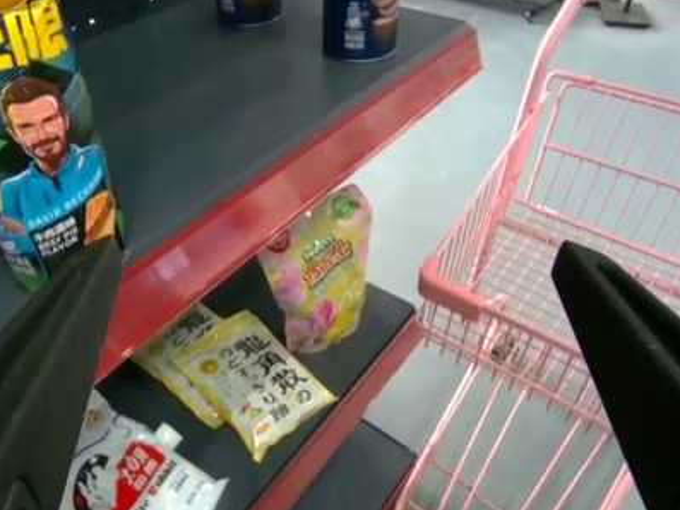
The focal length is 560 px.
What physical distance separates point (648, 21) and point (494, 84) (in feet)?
3.839

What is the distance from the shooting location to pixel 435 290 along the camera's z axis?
1.938ft

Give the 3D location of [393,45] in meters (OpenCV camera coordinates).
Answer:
(0.045, -0.182, 0.504)

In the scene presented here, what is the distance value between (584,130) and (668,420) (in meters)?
2.348

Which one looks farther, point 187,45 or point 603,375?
point 187,45

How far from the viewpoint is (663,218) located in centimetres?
186.1

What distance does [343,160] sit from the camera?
42.9 centimetres

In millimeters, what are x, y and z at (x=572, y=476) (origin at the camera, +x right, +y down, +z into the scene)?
(473, 454, 1157)

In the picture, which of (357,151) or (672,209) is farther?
(672,209)

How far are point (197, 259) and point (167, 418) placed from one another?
1.406ft

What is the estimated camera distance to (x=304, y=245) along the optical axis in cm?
69.9

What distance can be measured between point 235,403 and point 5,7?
54.7cm

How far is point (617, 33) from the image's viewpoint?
2.892 meters

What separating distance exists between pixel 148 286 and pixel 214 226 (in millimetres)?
57

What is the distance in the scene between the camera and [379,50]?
1.619ft

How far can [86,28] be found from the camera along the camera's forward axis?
553 millimetres

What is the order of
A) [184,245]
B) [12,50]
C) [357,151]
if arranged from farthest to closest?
1. [357,151]
2. [184,245]
3. [12,50]

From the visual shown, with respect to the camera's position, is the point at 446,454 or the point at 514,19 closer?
the point at 446,454

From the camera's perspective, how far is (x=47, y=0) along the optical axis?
21.9cm

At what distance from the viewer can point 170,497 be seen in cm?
58.8

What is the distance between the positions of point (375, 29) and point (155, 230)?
273 millimetres

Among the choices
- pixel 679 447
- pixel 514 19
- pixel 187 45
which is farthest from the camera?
pixel 514 19

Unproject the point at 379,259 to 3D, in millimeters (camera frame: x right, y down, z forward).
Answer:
(110, 16, 1635)
